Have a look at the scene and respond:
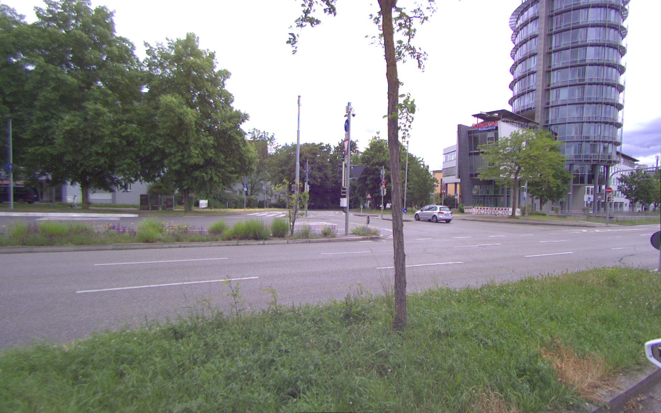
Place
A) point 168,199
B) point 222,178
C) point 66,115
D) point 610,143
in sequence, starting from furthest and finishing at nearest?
point 610,143 → point 168,199 → point 222,178 → point 66,115

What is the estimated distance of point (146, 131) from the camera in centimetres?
2669

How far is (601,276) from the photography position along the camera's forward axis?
5879 millimetres

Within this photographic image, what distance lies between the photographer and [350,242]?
14.1m

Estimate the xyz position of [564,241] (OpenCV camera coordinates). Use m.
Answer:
(11.08, 1.49, 16.23)

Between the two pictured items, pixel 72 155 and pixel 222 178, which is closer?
pixel 72 155

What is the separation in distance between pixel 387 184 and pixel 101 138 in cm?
2763

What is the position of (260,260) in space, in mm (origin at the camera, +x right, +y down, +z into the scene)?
(-2038, 1376, 9510)

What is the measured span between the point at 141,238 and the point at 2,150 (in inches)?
856

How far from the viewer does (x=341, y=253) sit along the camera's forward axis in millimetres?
11217

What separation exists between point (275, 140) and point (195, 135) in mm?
40850

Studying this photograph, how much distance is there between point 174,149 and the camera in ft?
84.8

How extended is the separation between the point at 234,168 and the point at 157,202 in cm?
978

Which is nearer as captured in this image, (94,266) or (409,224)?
(94,266)

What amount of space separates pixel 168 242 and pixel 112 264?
348cm

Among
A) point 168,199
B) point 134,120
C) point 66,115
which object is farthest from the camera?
point 168,199

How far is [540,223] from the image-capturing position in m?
31.7

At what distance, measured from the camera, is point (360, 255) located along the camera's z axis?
35.3 ft

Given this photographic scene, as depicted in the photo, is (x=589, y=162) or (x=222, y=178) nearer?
(x=222, y=178)

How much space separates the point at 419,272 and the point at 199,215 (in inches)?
847

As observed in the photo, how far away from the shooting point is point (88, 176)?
26583 mm

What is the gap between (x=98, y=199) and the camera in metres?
43.6

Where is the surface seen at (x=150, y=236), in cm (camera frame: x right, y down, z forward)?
(-639, 94, 1187)
